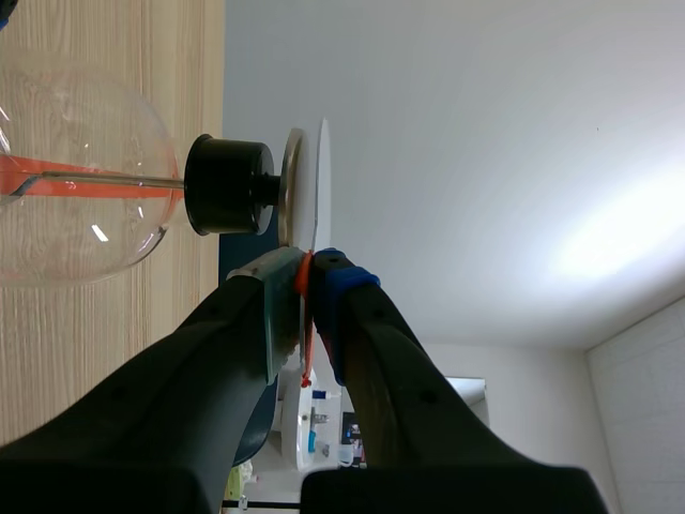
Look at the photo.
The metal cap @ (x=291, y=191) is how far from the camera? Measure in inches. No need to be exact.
Approximately 6 in.
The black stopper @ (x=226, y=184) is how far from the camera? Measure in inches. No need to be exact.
Approximately 6 in.
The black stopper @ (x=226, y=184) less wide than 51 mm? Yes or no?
yes
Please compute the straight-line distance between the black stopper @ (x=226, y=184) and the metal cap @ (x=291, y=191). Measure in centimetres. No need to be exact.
roughly 2 cm
